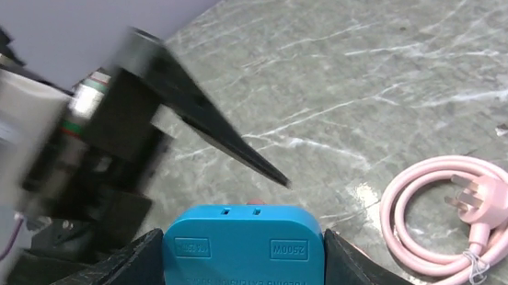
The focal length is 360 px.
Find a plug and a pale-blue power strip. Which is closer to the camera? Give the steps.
Plug: at (484, 203), depth ≈ 24.5 cm
Pale-blue power strip: at (243, 266), depth ≈ 13.9 cm
Comparison: 13.9 < 24.5
Answer: pale-blue power strip
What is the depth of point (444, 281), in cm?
24.6
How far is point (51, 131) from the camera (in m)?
0.17
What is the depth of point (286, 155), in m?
0.39
